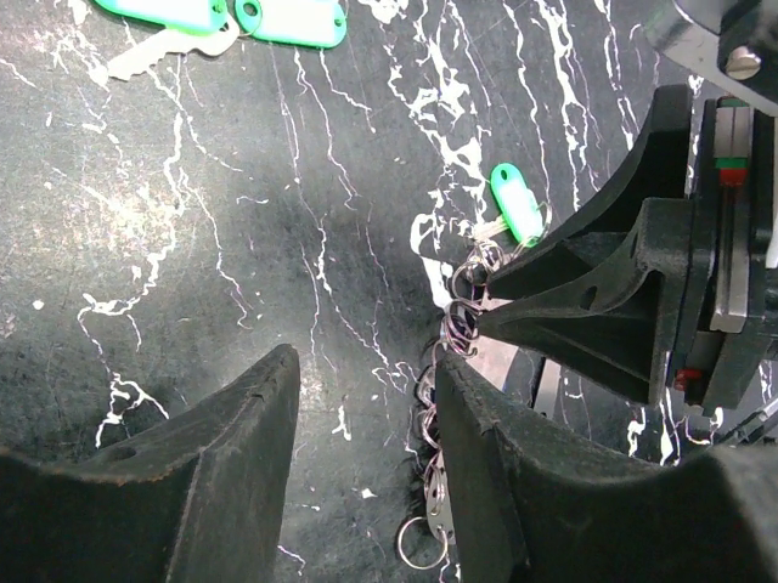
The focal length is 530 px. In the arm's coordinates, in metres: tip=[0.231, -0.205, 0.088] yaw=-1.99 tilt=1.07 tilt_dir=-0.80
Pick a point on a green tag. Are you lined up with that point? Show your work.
Green tag: pixel (305, 23)
Spot straight below the gripper: (264, 351)
Offset right in the image ≈ 0.012 m
Offset up in the image ≈ 0.138 m
Image right, in the arm's axes = (cos(yaw), sin(yaw)) = (cos(-1.99), sin(-1.99)) = (-0.407, -0.913)
Image up, in the arm's axes = (-sin(yaw), cos(yaw)) = (0.913, -0.407)
Move = offset right × image right + offset up × image up = 0.012 × (-0.407, -0.913) + 0.138 × (0.913, -0.407) = (0.121, -0.067) m
Goal = tip + move = (0.231, -0.205) + (0.121, -0.067) = (0.352, -0.272) m
Distance to move = √(0.121² + (-0.067)²) = 0.138 m
Lined up (within 0.02 m)? 0.138 ≥ 0.02, so no
